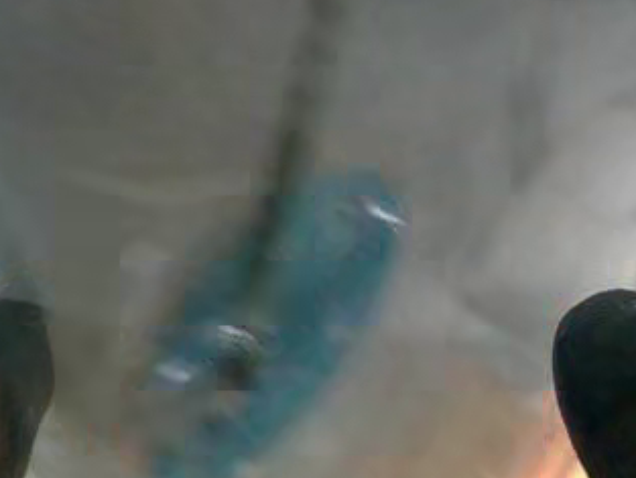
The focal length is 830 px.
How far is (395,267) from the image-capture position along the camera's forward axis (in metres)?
0.16

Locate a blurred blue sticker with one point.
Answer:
[281,324]

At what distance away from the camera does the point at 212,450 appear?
0.442ft

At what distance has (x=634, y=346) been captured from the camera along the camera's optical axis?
87 mm

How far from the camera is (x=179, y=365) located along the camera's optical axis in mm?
115

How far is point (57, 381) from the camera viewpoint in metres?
0.10

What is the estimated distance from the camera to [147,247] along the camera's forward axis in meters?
0.10

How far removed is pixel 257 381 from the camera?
136mm

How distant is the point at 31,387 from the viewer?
86 mm

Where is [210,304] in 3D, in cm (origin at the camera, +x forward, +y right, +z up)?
(11.4, -1.5, -0.9)

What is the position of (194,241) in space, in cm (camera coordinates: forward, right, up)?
(10.5, -1.6, 0.0)

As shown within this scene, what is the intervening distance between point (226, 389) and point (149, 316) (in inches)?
1.11
